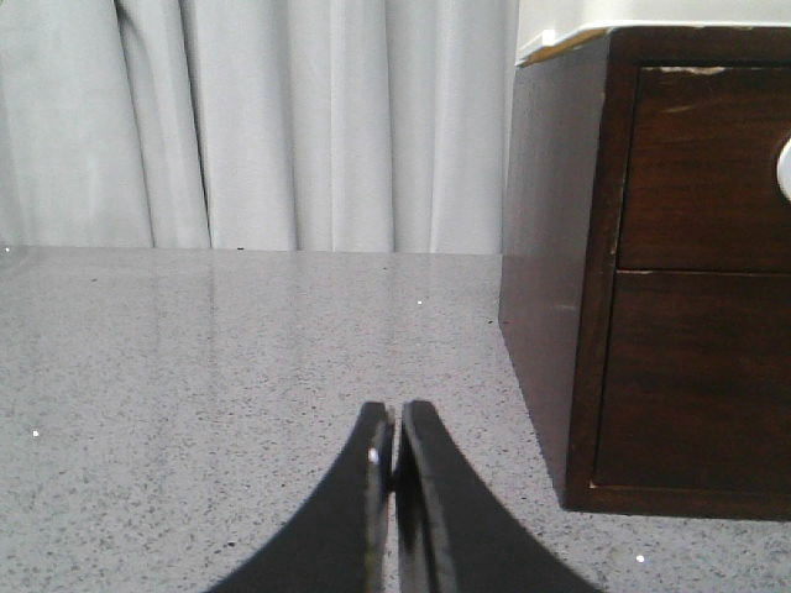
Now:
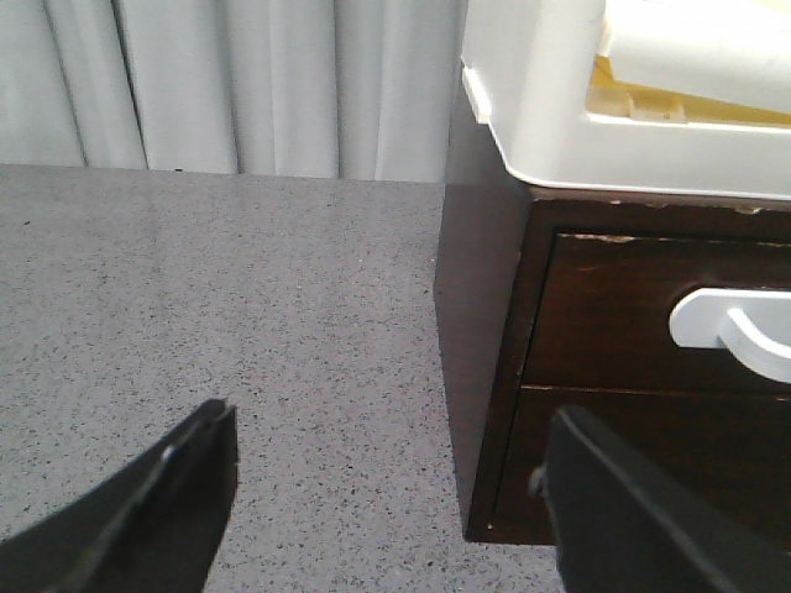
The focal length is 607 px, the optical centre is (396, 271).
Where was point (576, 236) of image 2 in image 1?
[662, 69]
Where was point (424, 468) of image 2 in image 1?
[506, 450]
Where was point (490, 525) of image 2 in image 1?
[592, 484]
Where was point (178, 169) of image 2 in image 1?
[240, 248]
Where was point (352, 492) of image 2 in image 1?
hidden
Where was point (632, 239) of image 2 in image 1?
[722, 69]
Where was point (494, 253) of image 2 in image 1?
[571, 150]
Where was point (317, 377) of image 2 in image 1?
[378, 380]
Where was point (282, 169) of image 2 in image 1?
[339, 246]
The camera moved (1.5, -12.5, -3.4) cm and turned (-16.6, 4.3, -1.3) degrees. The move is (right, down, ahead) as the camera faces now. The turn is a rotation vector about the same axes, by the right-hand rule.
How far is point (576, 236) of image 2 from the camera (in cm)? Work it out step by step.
Same point in image 1: (662, 69)
Lens distortion: small
Corrected for the turn = (662, 69) rotated by (16.6, -4.3, 1.3) degrees = (652, -136)
Shift in y = -136 - 236 = -372 px
Pixels from centre = -136 - 271 = -407 px
Depth = (focal length · move down - pixels from centre · move ahead) / shift = (607 · (-12.5) - (-407) · (-3.4)) / (-372) = (-7587.5 - 1383.8) / (-372) = -8971.3 / (-372) = 24.1 cm
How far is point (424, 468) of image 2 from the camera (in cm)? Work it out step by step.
Same point in image 1: (506, 450)
Lens distortion: small
Corrected for the turn = (506, 450) rotated by (16.6, -4.3, 1.3) degrees = (454, 270)
Shift in y = 270 - 468 = -198 px
Pixels from centre = 270 - 271 = -1 px
Depth = (focal length · move down - pixels from centre · move ahead) / shift = (607 · (-12.5) - (-1) · (-3.4)) / (-198) = (-7587.5 - 3.4) / (-198) = -7590.9 / (-198) = 38.3 cm
